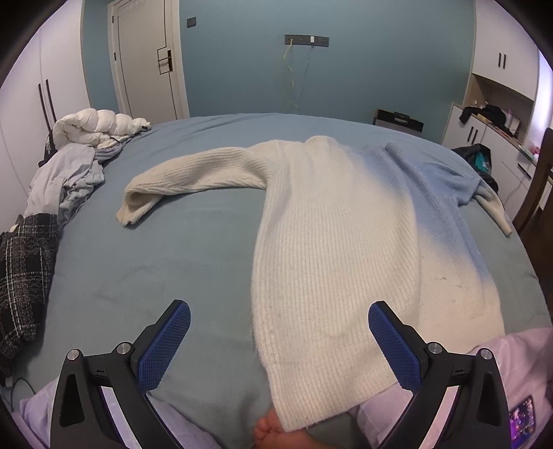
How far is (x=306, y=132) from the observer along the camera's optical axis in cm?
65.2

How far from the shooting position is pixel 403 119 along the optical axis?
3.968 feet

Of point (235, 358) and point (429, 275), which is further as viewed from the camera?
point (429, 275)

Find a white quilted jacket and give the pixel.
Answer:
(100, 126)

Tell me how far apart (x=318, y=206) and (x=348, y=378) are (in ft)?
0.924

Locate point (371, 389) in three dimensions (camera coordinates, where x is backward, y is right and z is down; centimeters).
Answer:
(-17.0, 9.7, 16.0)

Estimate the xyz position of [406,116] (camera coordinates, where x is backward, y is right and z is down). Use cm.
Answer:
(-120.1, 95.0, -91.7)

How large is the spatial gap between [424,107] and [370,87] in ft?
1.612

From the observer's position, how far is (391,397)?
158 millimetres

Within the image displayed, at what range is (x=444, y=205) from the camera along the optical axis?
0.376 m

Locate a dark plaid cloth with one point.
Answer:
[24, 273]

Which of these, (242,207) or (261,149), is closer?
(242,207)

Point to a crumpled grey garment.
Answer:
(66, 180)

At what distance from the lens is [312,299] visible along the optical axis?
25.7 cm

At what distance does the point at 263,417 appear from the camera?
16.9 centimetres

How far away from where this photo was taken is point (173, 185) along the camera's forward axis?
38.4 cm

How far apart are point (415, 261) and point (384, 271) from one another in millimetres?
50

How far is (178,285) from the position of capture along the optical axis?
0.276 m

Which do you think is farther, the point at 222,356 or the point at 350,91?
the point at 350,91

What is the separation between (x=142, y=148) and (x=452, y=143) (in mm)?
2072
